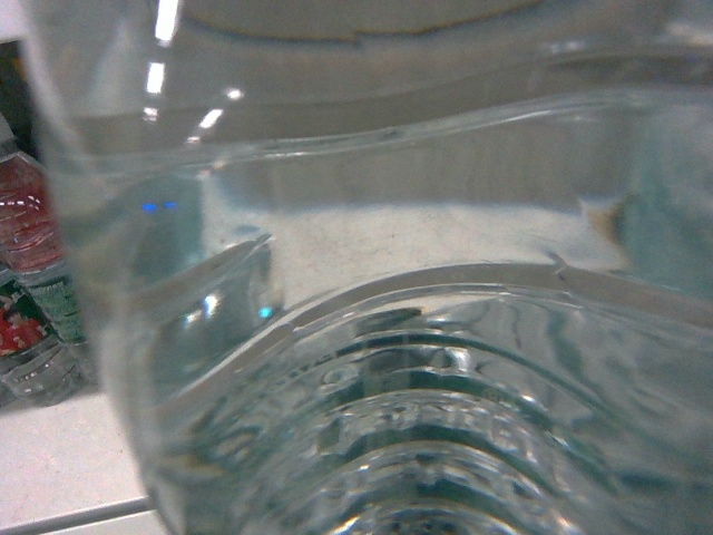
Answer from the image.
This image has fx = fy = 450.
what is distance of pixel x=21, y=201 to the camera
About 28.4 centimetres.

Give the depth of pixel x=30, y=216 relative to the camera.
About 28.8 centimetres.

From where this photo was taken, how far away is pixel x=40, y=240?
The camera is 29.2 centimetres from pixel x=40, y=240.

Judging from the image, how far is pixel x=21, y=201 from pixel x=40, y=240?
About 2.6 centimetres apart.

